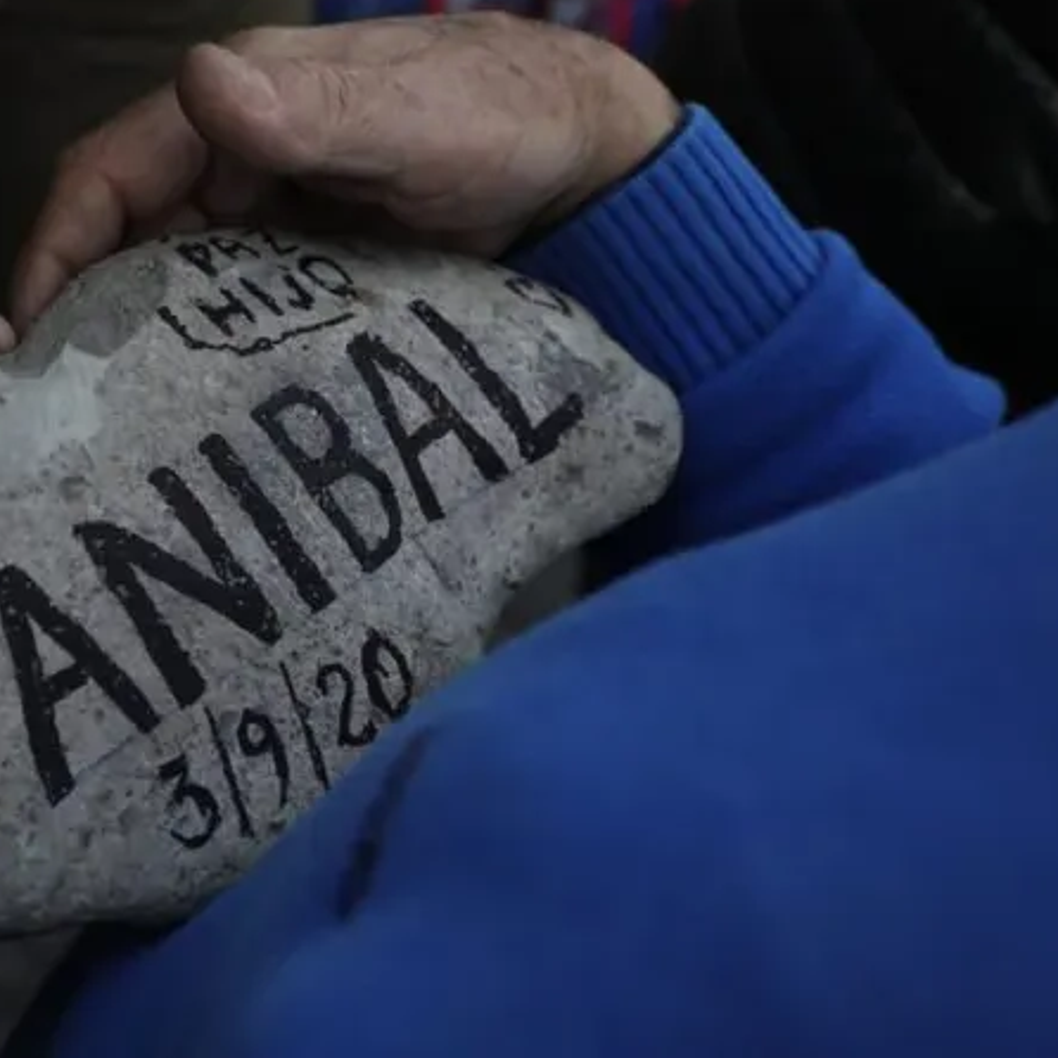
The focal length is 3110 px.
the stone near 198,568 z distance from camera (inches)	27
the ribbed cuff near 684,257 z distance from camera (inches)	33
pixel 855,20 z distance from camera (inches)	43
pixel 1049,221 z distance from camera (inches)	39
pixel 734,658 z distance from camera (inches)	22
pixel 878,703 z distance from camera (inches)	22
